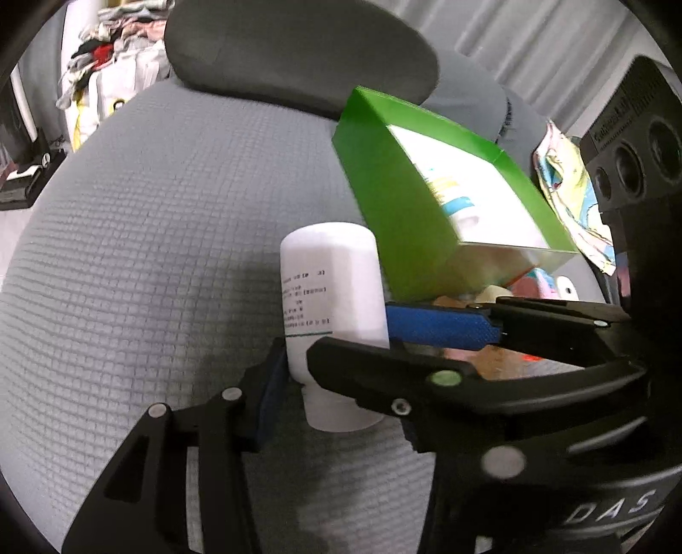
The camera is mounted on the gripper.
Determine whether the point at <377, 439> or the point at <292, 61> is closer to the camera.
That's the point at <377, 439>.
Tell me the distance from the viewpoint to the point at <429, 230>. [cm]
Its depth is about 14.5 cm.
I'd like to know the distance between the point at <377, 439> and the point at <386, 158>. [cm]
Roughly 18.4 cm in a straight line.
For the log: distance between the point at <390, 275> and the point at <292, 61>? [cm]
It's about 27.7 cm.
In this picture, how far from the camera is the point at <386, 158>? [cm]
It's roughly 17.6 cm from the lens.
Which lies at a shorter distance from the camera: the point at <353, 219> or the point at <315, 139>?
It looks like the point at <353, 219> is nearer.
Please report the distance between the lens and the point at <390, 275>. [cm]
I'd estimate 18.2 cm.
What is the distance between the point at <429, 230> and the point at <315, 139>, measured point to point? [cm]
They're about 18.5 cm apart.
